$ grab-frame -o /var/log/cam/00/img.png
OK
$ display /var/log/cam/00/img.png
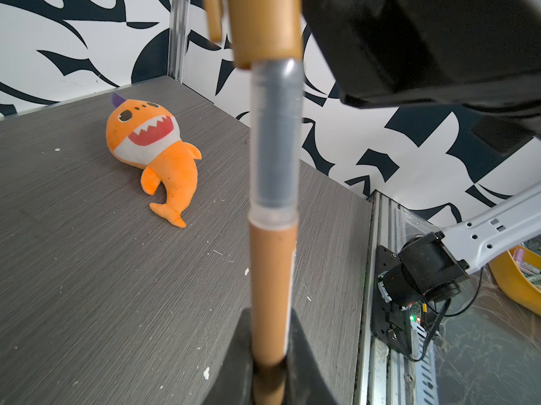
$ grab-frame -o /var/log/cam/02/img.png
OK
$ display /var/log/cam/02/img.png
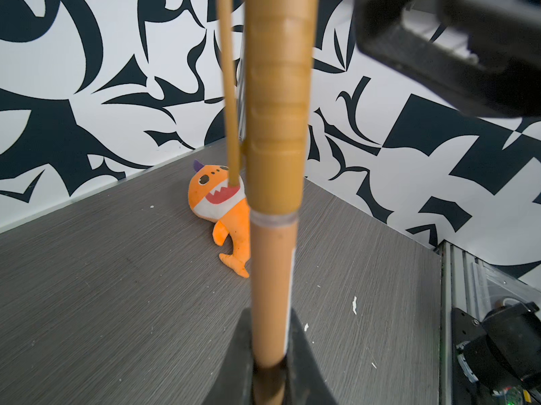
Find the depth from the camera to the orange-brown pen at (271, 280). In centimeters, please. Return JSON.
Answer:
{"answer_cm": 5.6}
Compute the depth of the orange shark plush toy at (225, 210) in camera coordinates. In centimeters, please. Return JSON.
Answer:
{"answer_cm": 44.9}
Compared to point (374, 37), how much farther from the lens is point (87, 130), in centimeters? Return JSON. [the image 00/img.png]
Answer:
{"answer_cm": 37.3}
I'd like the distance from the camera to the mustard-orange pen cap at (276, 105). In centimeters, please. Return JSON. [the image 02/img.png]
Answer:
{"answer_cm": 4.1}
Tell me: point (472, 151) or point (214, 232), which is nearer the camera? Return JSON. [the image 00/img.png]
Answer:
{"answer": "point (214, 232)"}
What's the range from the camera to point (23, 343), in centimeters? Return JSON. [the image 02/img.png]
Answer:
{"answer_cm": 29.4}
